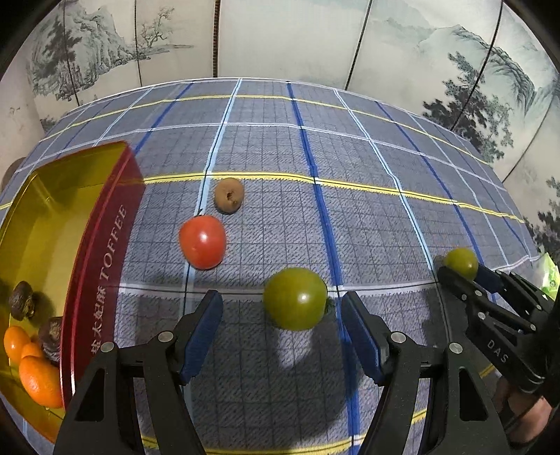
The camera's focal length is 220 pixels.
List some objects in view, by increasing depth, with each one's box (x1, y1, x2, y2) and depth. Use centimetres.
red tomato: [178, 215, 226, 270], 12.3 cm
brown round nut: [214, 177, 244, 214], 15.4 cm

